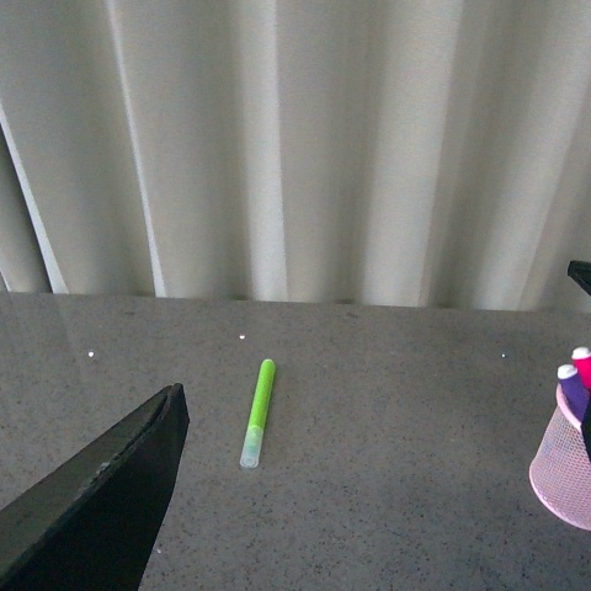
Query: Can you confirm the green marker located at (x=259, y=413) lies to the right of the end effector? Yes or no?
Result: no
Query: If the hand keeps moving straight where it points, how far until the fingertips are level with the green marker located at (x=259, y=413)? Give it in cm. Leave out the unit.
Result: 27.3
